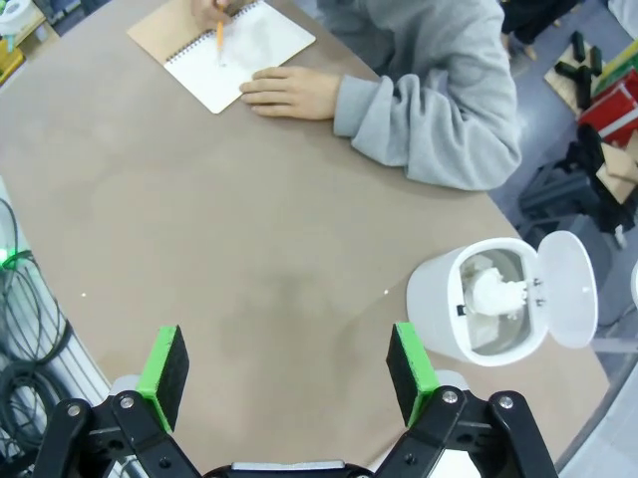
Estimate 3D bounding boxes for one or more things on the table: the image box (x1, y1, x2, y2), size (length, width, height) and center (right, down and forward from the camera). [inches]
white trash bin: [407, 231, 598, 366], [5.2, 5.1, 9.2], [7.3, 2.8, 14.1] in

